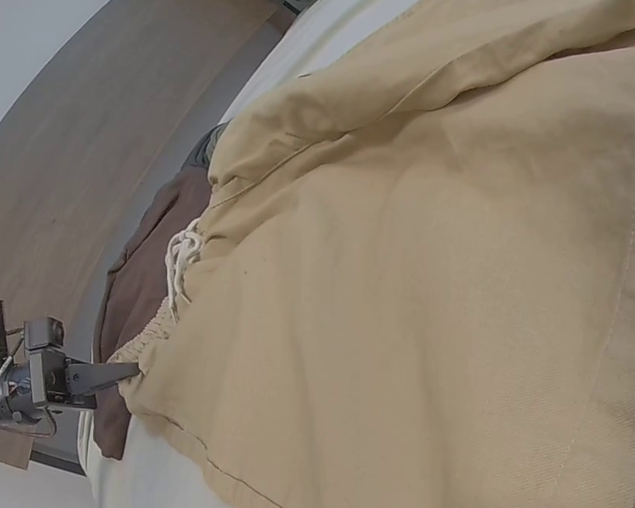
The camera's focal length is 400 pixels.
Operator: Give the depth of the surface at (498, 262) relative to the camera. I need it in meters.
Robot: 0.126 m
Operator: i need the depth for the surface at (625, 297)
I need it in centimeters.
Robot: 8.3 cm
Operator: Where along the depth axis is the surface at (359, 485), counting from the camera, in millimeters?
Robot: 122 mm
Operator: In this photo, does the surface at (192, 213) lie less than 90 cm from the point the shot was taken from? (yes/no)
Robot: yes
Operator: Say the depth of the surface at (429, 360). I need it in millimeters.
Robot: 128 mm
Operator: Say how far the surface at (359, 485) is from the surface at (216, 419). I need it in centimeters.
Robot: 12.8 cm
